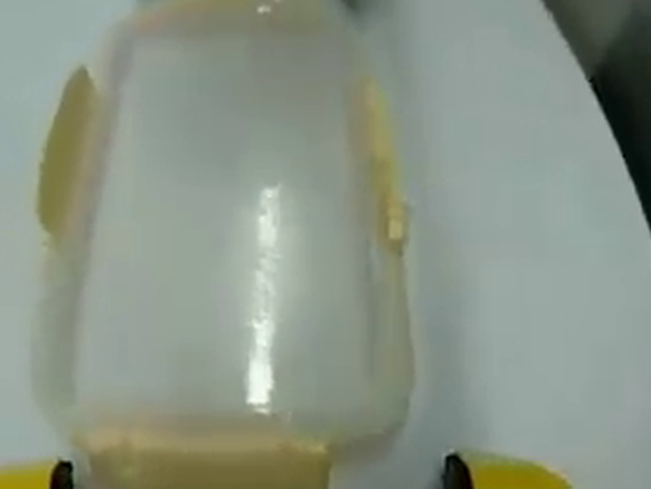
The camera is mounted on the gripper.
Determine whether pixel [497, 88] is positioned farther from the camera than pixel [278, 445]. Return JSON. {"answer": true}
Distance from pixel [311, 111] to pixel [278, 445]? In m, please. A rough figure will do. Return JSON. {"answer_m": 0.12}
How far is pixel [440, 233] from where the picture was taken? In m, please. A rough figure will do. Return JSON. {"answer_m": 0.17}
